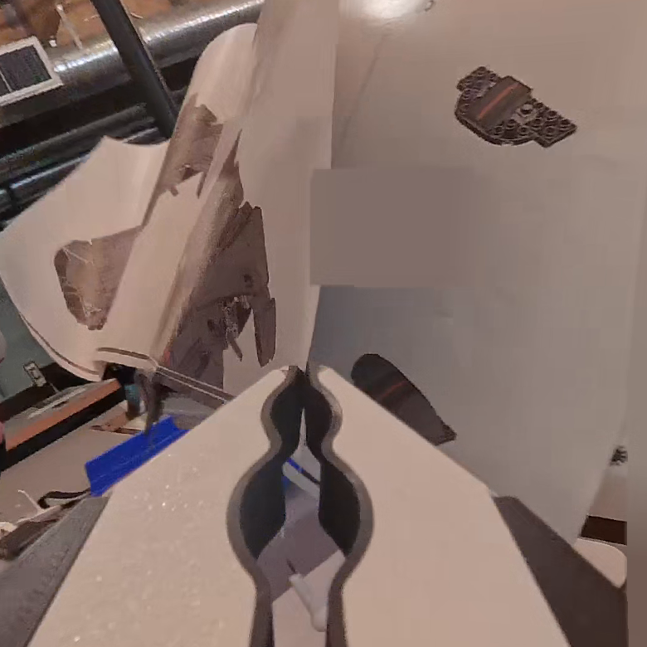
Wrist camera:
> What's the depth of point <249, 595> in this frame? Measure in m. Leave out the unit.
0.074
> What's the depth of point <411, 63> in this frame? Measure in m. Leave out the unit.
0.248
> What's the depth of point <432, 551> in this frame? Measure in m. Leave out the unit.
0.082
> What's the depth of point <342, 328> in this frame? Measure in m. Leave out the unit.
0.233
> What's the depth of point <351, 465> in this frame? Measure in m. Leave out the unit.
0.099
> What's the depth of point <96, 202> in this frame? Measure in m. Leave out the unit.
0.453
